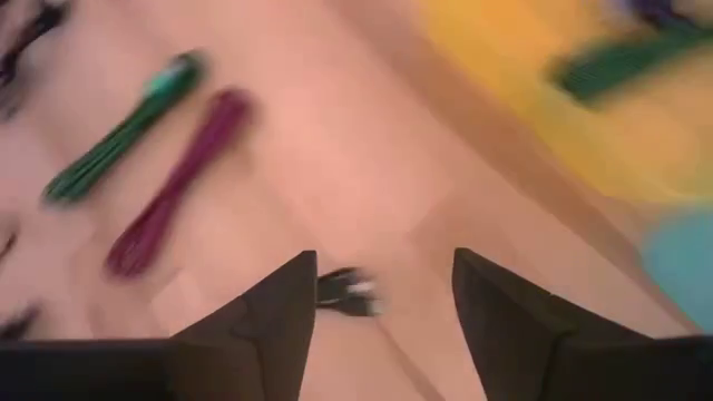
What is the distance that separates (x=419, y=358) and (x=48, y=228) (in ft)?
1.033

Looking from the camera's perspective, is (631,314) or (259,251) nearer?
(631,314)

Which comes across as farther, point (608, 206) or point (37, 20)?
point (37, 20)

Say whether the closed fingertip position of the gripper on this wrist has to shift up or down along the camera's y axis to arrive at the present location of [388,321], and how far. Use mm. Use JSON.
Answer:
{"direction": "down", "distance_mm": 54}

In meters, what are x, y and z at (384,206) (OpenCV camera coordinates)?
(0.020, 0.002, 0.232)

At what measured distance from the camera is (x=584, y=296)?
198 millimetres

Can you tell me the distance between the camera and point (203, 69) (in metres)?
0.274

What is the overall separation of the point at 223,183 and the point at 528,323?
0.236 m

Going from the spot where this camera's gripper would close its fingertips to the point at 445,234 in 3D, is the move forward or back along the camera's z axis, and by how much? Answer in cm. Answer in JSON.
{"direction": "forward", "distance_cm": 11.1}

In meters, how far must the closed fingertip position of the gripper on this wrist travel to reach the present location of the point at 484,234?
0.125

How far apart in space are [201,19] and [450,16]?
0.639 feet

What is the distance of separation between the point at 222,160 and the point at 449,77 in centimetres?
16.9

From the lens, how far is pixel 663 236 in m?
0.189

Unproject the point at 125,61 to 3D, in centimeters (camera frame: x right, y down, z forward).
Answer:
(-19.2, -12.0, 30.3)

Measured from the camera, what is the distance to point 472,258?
9.8 centimetres

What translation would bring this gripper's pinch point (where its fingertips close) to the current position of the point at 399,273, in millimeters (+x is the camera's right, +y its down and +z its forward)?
(18, 25, 115)

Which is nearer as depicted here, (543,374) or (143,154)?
(543,374)

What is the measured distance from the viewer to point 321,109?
251 mm

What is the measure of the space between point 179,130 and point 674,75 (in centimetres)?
32.3

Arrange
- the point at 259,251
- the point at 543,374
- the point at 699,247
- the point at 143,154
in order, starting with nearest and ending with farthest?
the point at 543,374 → the point at 699,247 → the point at 259,251 → the point at 143,154

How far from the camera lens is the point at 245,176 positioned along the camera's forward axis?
0.851ft

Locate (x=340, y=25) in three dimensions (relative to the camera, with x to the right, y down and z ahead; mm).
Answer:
(-9, -127, 257)

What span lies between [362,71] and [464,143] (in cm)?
8.5

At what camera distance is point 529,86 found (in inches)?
8.58

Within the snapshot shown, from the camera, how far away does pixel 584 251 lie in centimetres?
20.0

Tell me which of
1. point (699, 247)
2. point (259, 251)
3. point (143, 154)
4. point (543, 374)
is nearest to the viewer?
point (543, 374)

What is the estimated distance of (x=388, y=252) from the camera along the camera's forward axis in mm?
227
